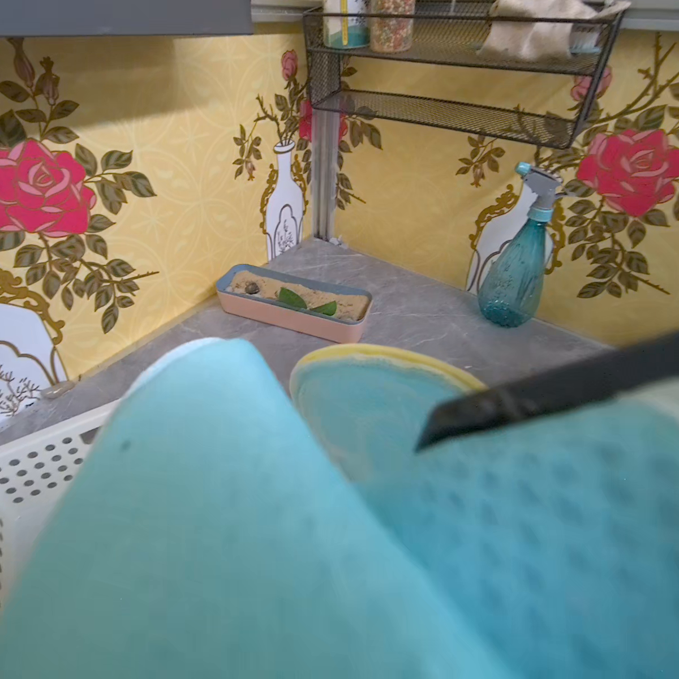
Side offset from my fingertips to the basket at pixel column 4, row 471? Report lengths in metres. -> Left 0.296 meters
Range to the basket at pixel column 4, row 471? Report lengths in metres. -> About 0.362 meters
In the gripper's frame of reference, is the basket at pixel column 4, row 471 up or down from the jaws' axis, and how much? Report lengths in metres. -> Down 0.188 meters
